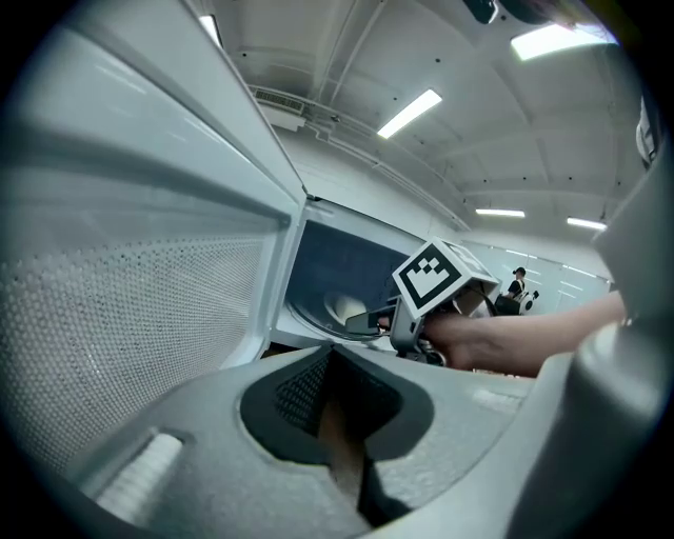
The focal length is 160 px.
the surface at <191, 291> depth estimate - 6.3 centimeters
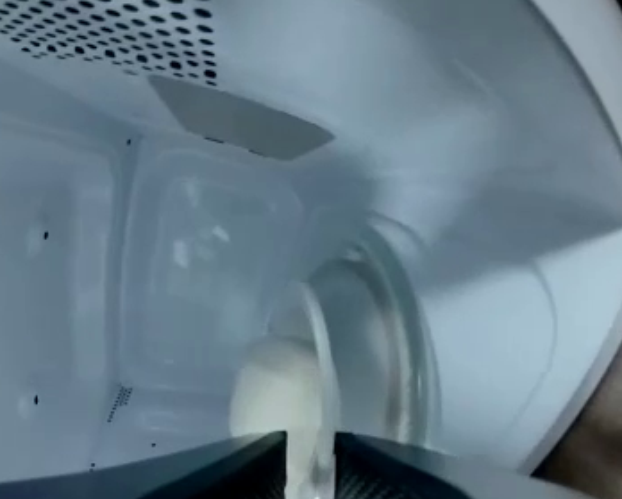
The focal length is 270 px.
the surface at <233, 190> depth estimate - 26.1 centimeters
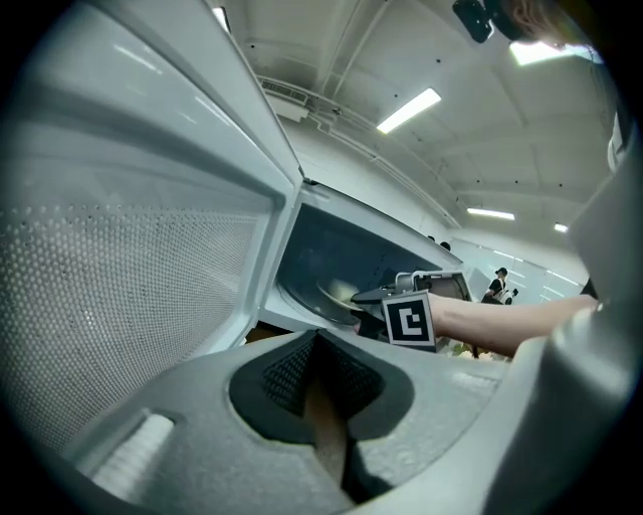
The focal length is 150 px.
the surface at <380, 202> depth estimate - 341.4 centimeters
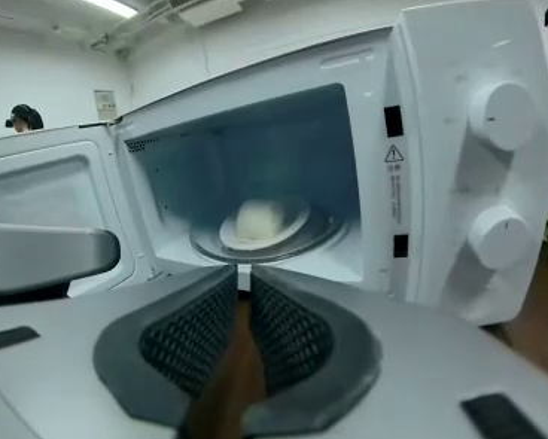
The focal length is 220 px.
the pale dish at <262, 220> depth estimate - 30.2 centimeters
